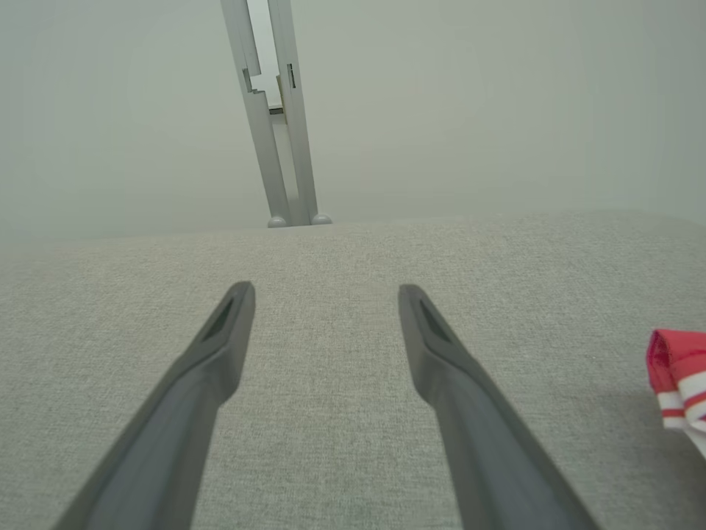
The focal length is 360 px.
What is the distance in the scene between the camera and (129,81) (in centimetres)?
54.7

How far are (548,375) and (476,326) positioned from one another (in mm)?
49

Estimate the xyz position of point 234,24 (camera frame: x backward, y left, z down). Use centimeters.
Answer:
(-51.2, 17.4, -35.7)

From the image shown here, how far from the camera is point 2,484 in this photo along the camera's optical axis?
17.5 cm

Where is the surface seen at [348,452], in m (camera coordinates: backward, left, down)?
(-0.186, 0.002, 0.096)

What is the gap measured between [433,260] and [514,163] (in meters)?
0.42

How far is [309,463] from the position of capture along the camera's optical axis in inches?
7.16

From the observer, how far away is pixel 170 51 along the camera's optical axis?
527 millimetres

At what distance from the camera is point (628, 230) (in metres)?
0.36

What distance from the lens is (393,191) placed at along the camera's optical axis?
0.68 metres

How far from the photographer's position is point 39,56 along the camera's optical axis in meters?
0.51

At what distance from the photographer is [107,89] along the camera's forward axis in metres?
0.55

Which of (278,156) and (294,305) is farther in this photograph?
(278,156)

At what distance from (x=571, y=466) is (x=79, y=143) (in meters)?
0.80

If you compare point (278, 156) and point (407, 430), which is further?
point (278, 156)

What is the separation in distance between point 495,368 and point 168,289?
0.27 metres

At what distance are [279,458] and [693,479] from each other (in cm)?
19.2

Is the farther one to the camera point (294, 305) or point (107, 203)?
point (107, 203)

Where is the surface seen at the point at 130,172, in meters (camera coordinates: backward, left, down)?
(-0.637, 0.420, -0.175)

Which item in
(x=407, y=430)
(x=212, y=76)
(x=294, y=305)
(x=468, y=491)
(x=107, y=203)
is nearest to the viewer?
(x=468, y=491)

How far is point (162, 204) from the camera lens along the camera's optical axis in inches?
26.71

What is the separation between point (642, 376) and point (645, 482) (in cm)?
6.5

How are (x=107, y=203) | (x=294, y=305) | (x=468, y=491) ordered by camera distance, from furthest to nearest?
(x=107, y=203) → (x=294, y=305) → (x=468, y=491)
